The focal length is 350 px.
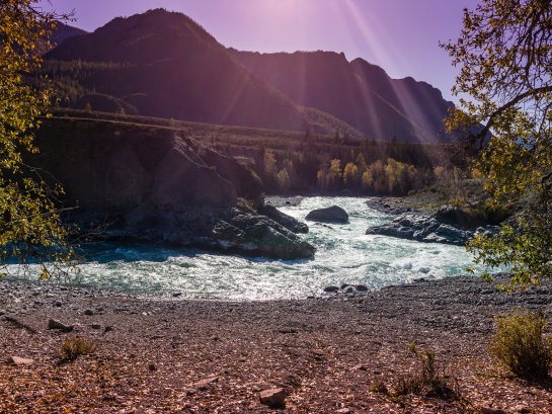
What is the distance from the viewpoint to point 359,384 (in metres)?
7.24

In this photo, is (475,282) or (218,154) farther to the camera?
(218,154)

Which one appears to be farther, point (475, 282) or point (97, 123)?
point (97, 123)

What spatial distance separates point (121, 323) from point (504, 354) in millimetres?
12864

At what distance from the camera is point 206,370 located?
8141 mm

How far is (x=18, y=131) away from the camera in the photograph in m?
8.15

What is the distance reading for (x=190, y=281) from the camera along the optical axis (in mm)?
24875

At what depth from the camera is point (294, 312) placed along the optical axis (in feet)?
57.9

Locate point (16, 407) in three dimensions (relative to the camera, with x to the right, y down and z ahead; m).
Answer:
(-4.16, 3.22, 5.81)

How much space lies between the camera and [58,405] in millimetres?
5992

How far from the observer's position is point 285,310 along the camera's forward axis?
18.1 m

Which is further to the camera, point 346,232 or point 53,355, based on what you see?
point 346,232

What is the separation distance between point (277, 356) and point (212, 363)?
1.70 meters

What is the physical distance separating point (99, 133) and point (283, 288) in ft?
108

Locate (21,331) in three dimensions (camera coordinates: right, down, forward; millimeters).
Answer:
(-8121, 3984, 11572)

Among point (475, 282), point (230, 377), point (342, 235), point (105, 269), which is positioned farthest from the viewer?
point (342, 235)

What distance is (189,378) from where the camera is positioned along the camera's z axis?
7.64 metres

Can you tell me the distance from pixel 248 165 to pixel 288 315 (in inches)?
1477

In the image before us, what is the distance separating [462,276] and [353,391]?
21.5 m

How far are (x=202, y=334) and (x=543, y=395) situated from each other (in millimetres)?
9603

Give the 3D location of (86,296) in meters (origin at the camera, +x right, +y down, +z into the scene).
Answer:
(-10.72, 5.05, 20.40)

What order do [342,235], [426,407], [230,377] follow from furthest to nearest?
[342,235]
[230,377]
[426,407]

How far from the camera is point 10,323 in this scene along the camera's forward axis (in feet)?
42.5
